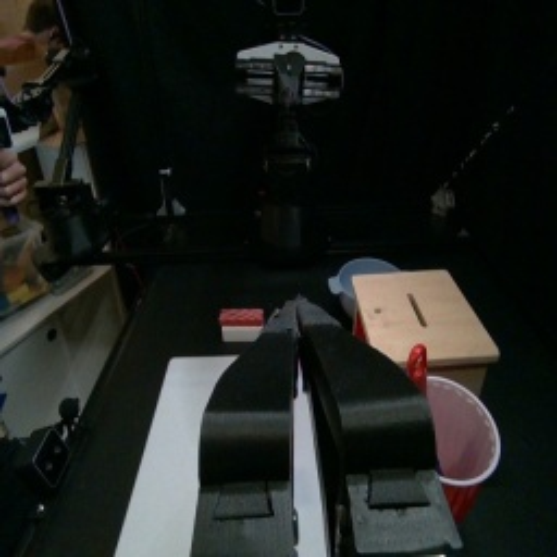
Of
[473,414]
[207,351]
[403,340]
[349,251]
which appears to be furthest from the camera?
[349,251]

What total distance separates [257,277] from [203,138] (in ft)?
1.134

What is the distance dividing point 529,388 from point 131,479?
0.564 meters

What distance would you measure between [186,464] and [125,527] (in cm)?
8.0

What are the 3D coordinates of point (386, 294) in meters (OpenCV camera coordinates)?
(0.148, 0.016, 0.478)

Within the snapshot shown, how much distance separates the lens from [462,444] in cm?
36.5

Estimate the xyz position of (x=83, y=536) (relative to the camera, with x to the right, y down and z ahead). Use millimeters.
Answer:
(-214, 209, 365)

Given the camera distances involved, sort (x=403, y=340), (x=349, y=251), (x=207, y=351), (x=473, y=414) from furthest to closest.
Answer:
(x=349, y=251), (x=207, y=351), (x=403, y=340), (x=473, y=414)

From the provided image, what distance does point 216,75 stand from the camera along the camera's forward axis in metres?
0.826

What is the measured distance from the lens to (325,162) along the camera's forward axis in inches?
35.56

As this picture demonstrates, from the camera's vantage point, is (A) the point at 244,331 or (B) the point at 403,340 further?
(A) the point at 244,331

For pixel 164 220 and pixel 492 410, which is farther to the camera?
pixel 164 220

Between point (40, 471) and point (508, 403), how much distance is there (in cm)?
60.6

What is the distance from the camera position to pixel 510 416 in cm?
46.7

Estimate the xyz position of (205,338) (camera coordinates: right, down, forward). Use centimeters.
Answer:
(-13.0, 7.6, 58.7)

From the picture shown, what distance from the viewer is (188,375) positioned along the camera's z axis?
0.527m

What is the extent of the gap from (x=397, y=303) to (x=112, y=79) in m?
0.771

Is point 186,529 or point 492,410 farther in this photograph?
point 492,410

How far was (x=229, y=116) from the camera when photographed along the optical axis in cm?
85.3

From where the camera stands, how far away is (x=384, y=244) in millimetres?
792

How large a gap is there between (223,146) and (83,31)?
36.4cm

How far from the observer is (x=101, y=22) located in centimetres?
77.5

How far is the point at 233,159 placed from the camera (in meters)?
0.892
